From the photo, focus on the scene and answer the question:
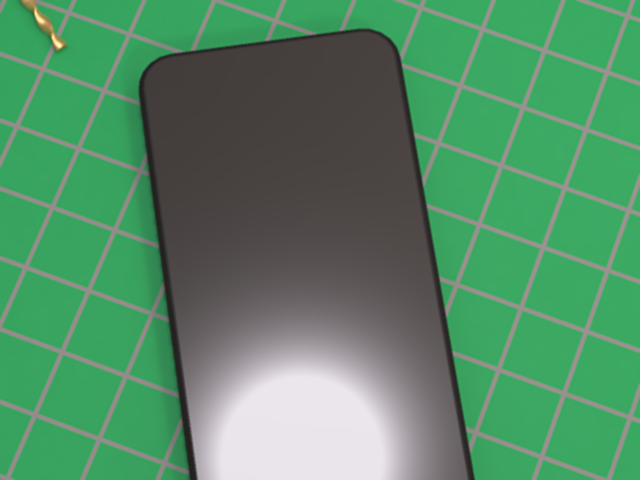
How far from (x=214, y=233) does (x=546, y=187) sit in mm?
91

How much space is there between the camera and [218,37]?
0.607 metres

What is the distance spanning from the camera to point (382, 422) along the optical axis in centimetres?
56.4

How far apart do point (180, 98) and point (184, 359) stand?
7.3 centimetres

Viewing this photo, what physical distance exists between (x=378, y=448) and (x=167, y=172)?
0.308 feet

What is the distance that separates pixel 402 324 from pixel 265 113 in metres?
0.070

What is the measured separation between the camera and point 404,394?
566 mm

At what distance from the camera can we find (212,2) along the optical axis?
2.004ft

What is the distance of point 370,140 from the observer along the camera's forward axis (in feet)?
1.932

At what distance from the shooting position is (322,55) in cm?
59.7

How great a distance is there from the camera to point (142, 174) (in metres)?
0.594

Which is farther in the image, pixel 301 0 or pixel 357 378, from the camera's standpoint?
pixel 301 0

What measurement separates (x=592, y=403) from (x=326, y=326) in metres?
0.073

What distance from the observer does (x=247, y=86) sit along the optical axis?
0.594m

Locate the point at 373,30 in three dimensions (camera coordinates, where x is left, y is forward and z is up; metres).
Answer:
(-0.015, 0.601, 0.058)

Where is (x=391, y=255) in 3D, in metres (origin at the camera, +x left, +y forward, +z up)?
(-0.019, 0.578, -0.004)

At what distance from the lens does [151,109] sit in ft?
1.940

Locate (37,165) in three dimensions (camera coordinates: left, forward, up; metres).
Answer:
(0.077, 0.595, 0.020)

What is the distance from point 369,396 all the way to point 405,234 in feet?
0.149

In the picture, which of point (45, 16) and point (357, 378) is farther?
point (45, 16)
